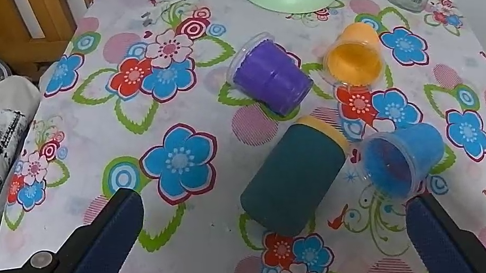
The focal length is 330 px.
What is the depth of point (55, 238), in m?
0.264
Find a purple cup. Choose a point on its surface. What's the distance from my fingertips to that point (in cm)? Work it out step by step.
Where the fingertips would meet: pixel (272, 182), depth ~ 13.1 cm
Purple cup: pixel (263, 69), depth ~ 35.3 cm
Forward = object depth - fingertip depth = 35.3 - 13.1 = 22.2 cm
Right of the fingertips ~ -1.1 cm
Down from the fingertips ~ -6.5 cm
Total distance = sqrt(forward**2 + right**2 + down**2) = sqrt(22.2**2 + (-1.1)**2 + (-6.5)**2) = 23.2 cm
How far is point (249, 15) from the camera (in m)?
0.501
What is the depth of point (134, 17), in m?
0.484
